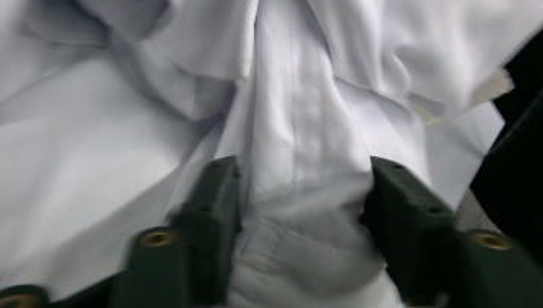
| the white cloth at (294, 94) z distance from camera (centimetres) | 9.5 |
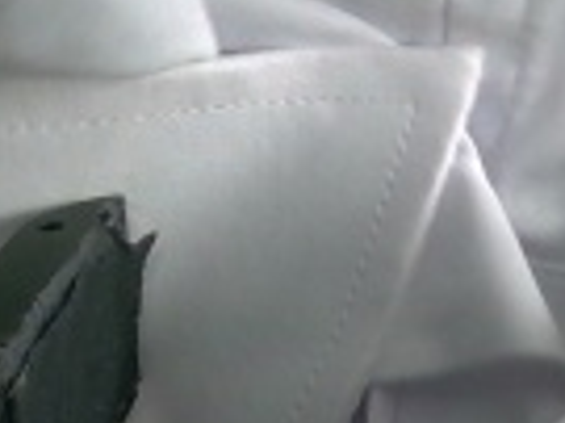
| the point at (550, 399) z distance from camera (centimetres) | 10.1 |
